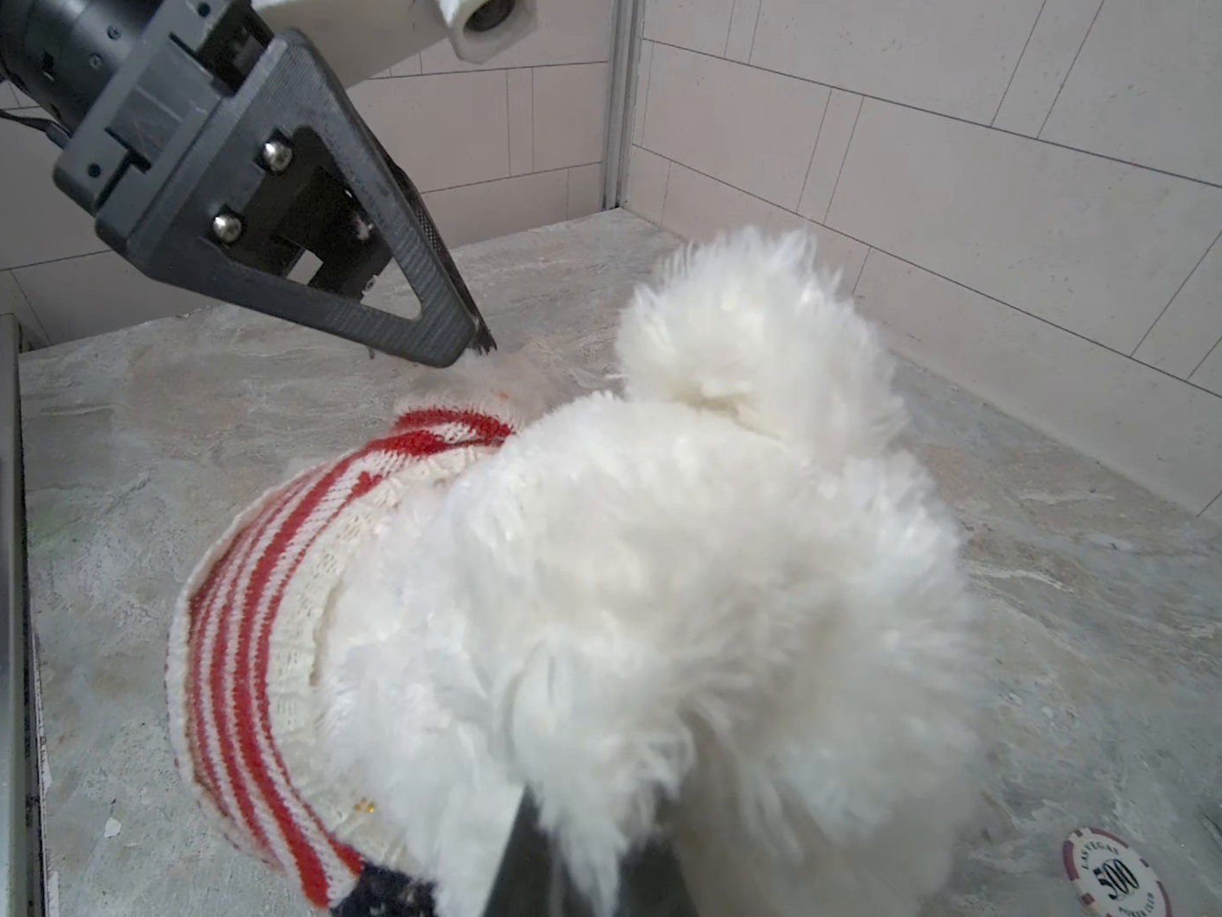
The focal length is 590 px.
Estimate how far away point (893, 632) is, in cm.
8.5
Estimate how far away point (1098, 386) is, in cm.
49.7
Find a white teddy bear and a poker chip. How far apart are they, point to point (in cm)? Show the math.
White teddy bear: pixel (629, 603), depth: about 7.5 cm
Poker chip: pixel (1116, 882), depth: about 26.7 cm
Offset in the image plane: about 29.6 cm
Depth offset = 26.7 - 7.5 = 19.2 cm
Straight-line distance = sqrt(offset in the image plane^2 + depth offset^2) = sqrt(29.6^2 + 19.2^2) = 35.3 cm
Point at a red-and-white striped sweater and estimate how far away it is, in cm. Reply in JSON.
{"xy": [241, 636], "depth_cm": 13.1}
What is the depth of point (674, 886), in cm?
6.5
